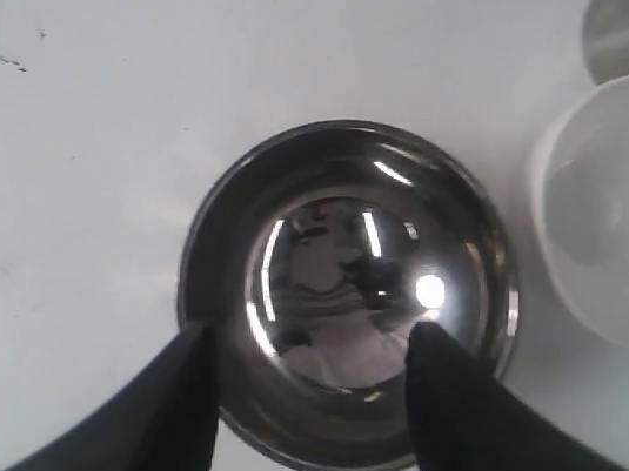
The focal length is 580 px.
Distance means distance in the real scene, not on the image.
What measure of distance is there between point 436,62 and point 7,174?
7.27 inches

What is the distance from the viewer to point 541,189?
0.236m

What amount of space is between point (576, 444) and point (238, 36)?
0.207 metres

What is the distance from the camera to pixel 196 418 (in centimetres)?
12.0

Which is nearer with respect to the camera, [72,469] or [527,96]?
[72,469]

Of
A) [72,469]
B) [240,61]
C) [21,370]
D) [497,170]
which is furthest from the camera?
[497,170]

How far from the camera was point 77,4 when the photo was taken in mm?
225

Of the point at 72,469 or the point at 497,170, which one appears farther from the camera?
the point at 497,170

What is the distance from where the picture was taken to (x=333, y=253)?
0.715 feet

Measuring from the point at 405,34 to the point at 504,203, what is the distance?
0.089 meters

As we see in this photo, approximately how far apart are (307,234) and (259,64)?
0.080 metres

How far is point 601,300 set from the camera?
262mm

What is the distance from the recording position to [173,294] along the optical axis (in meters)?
0.232

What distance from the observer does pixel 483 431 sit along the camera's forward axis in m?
0.090

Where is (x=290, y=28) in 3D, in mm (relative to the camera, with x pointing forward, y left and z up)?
(245, 10, 89)

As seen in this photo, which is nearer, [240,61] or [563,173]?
[240,61]

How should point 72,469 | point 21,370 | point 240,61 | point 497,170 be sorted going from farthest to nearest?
point 497,170 > point 240,61 > point 21,370 > point 72,469

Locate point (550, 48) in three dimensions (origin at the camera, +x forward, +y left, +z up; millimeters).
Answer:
(273, -111, 88)

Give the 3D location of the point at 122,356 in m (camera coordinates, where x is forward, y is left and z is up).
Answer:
(0.227, 0.074, -0.047)

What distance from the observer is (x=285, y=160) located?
0.192 meters

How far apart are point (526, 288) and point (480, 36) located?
0.383 feet

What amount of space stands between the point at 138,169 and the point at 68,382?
0.085 meters

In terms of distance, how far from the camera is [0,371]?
21.7cm
